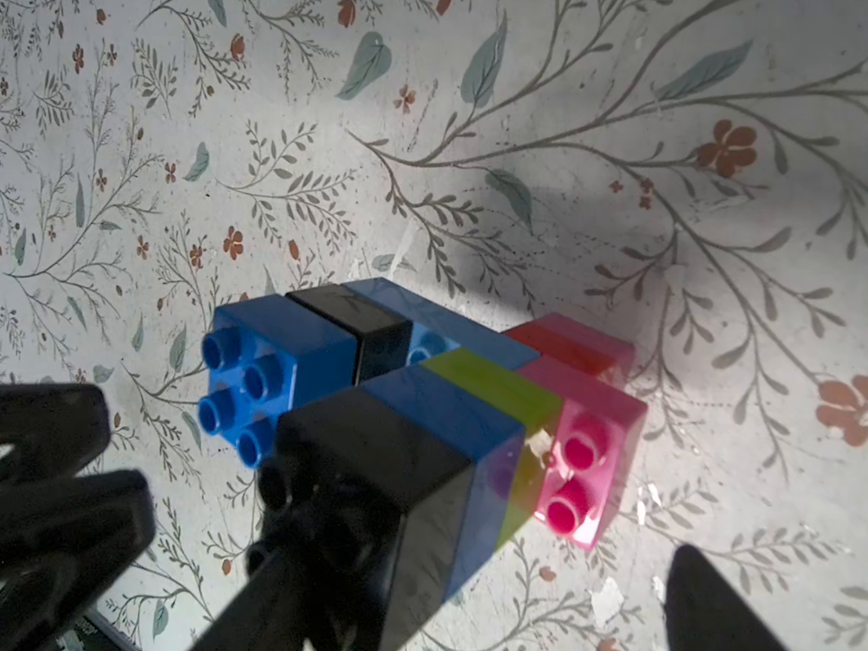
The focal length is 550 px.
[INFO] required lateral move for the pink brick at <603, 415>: Right.
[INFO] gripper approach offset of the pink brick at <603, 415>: 3.7 centimetres.
